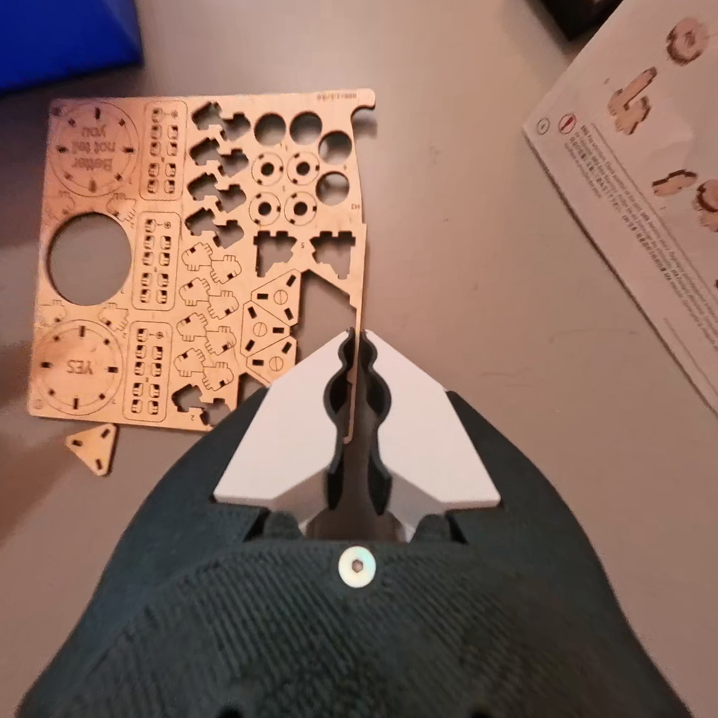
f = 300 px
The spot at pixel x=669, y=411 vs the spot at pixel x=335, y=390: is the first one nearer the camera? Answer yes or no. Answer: no
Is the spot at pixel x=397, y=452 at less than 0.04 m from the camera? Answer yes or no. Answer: no
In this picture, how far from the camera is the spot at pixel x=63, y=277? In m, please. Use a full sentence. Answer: Relative to the camera, the spot at pixel x=63, y=277 sits at a depth of 0.175 m.
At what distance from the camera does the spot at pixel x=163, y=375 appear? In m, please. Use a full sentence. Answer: Relative to the camera, the spot at pixel x=163, y=375 sits at a depth of 0.167 m.
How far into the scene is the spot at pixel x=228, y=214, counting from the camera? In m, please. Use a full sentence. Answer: The spot at pixel x=228, y=214 lies at roughly 0.164 m from the camera.
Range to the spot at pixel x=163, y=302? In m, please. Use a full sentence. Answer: The z-distance from the camera to the spot at pixel x=163, y=302 is 0.169 m.
